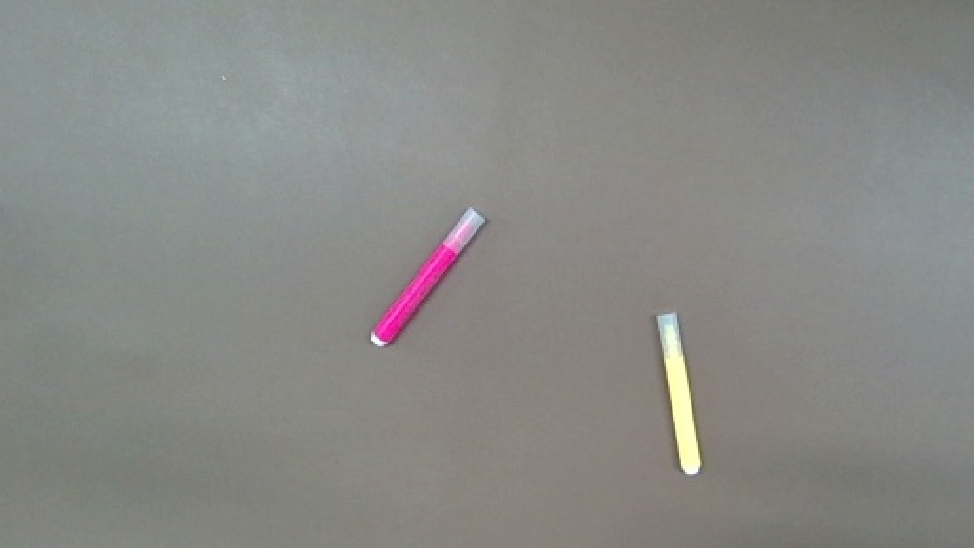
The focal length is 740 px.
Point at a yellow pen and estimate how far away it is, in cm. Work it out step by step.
Position in the image: (668, 322)
Endpoints: (666, 313), (692, 474)
Apparent size = √((692 − 666)² + (474 − 313)²) = 163 px
Real size ≈ 13.4 cm
Depth = focal length × real size / apparent size = 740 × 13.4 / 163 = 60.8 cm
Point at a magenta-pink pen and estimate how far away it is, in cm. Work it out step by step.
Position in the image: (392, 322)
Endpoints: (375, 345), (476, 214)
Apparent size = √((476 − 375)² + (345 − 214)²) = 165 px
Real size ≈ 13.2 cm
Depth = focal length × real size / apparent size = 740 × 13.2 / 165 = 59.2 cm
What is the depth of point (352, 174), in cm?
58.0
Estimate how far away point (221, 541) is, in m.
0.623
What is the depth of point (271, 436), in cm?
61.0
